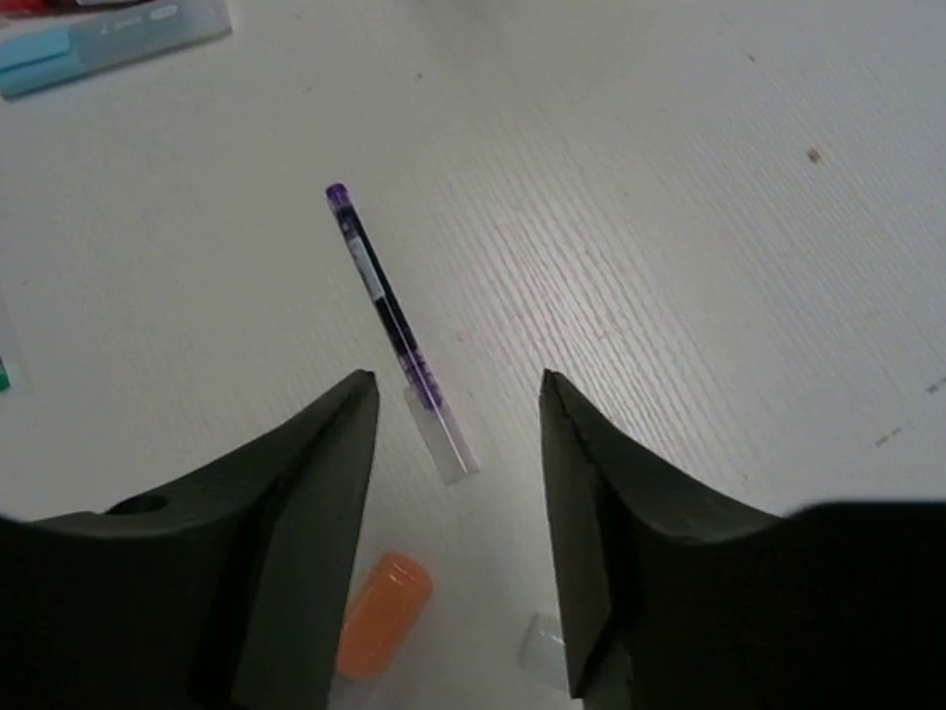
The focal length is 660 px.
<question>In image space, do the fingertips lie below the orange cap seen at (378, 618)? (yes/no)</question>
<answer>No.</answer>
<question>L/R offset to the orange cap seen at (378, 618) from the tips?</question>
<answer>About 3.5 centimetres left, I think.</answer>
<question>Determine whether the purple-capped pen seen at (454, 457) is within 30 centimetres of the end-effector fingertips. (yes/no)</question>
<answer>yes</answer>
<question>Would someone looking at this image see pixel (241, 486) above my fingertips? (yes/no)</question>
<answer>No.</answer>
